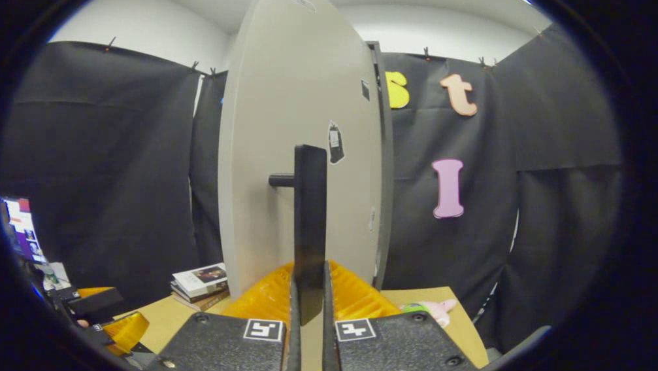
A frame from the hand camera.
(1) Range to the surface at (283,252)? Use mm.
Solution: 147 millimetres
(2) Please tell me the depth of the surface at (380,55) as seen from the camera. Use mm.
Solution: 435 millimetres
(3) What distance separates the black bar handle at (310,216) from the surface at (149,106)? Use mm.
Solution: 1289 millimetres
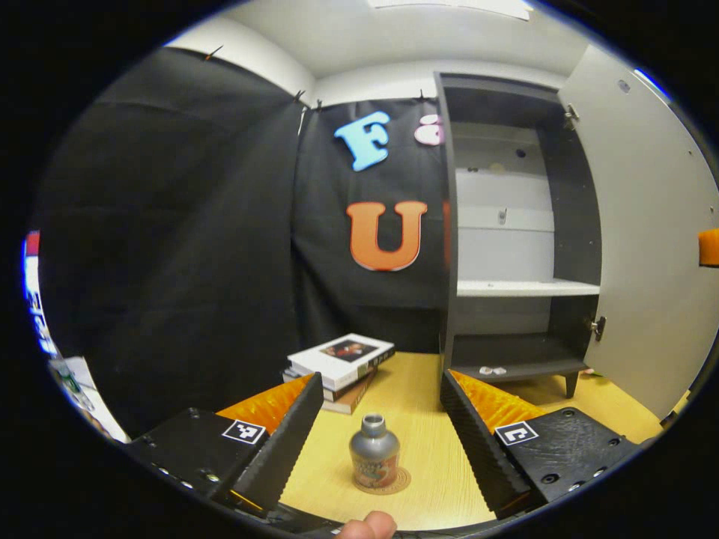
(4) Range to the desk at (429,442)? Use mm.
Solution: 329 millimetres
(5) Please tell me the depth of the top book at (341,357) as seen from the camera. Use mm.
Solution: 555 millimetres
(6) What distance separates the surface at (230,156) from the top book at (341,357)? Use mm.
Solution: 897 millimetres
